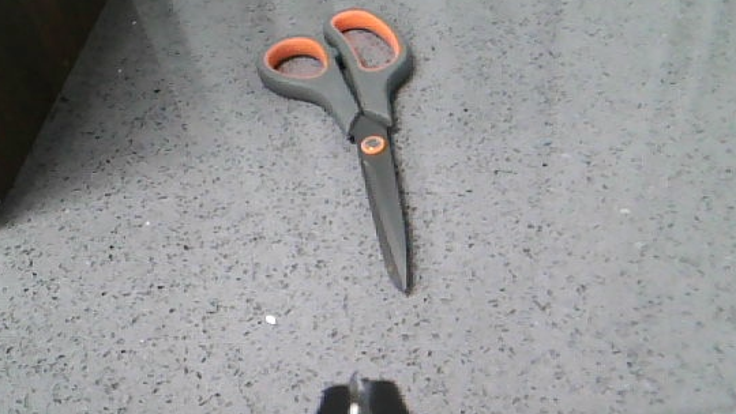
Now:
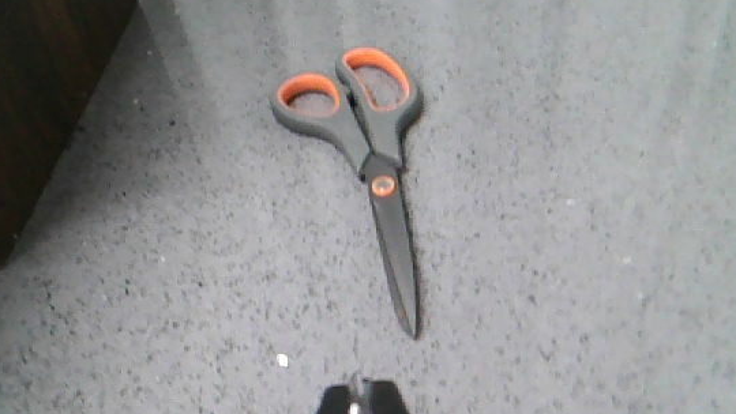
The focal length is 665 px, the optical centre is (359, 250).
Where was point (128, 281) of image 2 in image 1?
[112, 246]
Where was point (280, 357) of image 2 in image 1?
[268, 316]
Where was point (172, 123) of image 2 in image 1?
[157, 91]
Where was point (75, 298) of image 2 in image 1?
[58, 265]
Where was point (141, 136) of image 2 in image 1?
[125, 105]
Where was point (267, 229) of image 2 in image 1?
[255, 191]
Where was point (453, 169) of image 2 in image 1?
[445, 127]
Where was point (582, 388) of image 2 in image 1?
[580, 337]
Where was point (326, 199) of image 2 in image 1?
[315, 160]
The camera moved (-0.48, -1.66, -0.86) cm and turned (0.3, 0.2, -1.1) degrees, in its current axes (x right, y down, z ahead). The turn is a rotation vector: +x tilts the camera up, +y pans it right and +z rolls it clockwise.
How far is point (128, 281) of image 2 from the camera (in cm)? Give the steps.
In image 1: (112, 246)
Lens distortion: small
With the camera's turn undone = (112, 246) rotated by (-0.3, -0.2, 1.1) degrees = (109, 245)
Shift in y = 245 - 281 = -36 px
Pixels from centre = 245 - 250 = -5 px
Depth = (focal length * move down - pixels from centre * move ahead) / shift = (665 * (-1.66) - (-5) * (-0.86)) / (-36) = (-1103.9 - 4.3) / (-36) = -1108.2 / (-36) = 30.8 cm
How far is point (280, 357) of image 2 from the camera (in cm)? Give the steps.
In image 1: (268, 316)
Lens distortion: small
With the camera's turn undone = (268, 316) rotated by (-0.3, -0.2, 1.1) degrees = (264, 318)
Shift in y = 318 - 357 = -39 px
Pixels from centre = 318 - 250 = 68 px
Depth = (focal length * move down - pixels from centre * move ahead) / shift = (665 * (-1.66) - 68 * (-0.86)) / (-39) = (-1103.9 - (-58.48)) / (-39) = -1045.42 / (-39) = 26.8 cm
